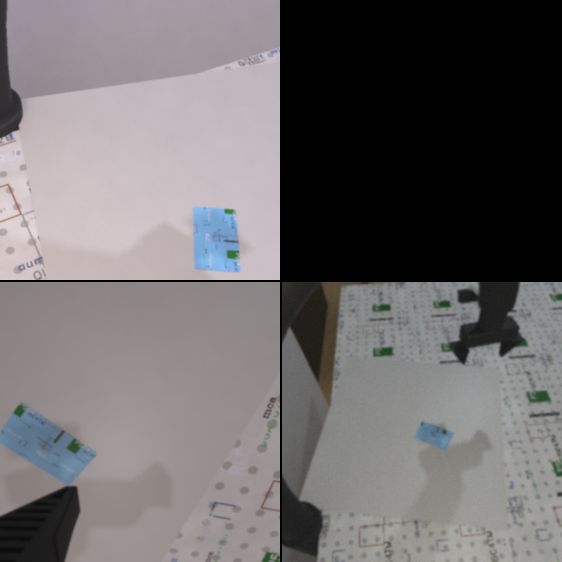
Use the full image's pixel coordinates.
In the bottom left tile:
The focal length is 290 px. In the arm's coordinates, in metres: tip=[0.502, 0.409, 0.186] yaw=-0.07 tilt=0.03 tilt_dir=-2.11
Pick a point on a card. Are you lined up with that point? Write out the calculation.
Card: pixel (45, 444)
Spot straight below the gripper: (176, 377)
Offset right in the image ≈ -0.126 m
Offset up in the image ≈ -0.071 m
Image right, in the arm's axes = (cos(yaw), sin(yaw)) = (cos(-0.07), sin(-0.07)) = (0.998, -0.070)
Image up, in the arm's axes = (-sin(yaw), cos(yaw)) = (0.070, 0.998)
Move = offset right * image right + offset up * image up = -0.126 * (0.998, -0.070) + (-0.071) * (0.070, 0.998) = (-0.131, -0.062) m
Target = tip + move = (0.502, 0.409) + (-0.131, -0.062) = (0.371, 0.347) m
Length of the move = sqrt((-0.131)^2 + (-0.062)^2) = 0.145 m
Lined up (within 0.02 m)? 0.145 >= 0.02, so no
